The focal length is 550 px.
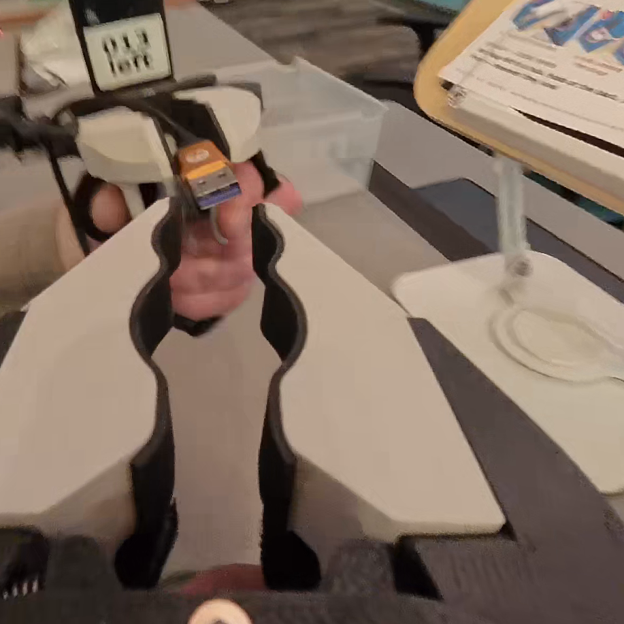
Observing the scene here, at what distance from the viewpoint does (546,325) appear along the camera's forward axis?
1.550 ft

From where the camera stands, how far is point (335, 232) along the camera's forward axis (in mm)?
585

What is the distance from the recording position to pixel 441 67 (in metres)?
0.44

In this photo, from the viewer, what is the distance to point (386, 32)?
3.96 m

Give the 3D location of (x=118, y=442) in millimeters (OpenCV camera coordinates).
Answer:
(-26, 17, 70)

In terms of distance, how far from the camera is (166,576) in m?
0.31

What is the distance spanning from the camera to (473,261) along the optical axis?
0.55m

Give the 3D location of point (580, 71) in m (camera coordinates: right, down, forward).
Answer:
(0.162, -0.153, 0.363)

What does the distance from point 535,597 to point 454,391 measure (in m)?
0.03

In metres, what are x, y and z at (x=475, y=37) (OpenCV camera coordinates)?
(0.120, -0.212, 0.426)

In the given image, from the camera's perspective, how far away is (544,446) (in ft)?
0.27

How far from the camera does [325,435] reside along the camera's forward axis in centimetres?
7.7

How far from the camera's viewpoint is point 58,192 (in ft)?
2.08
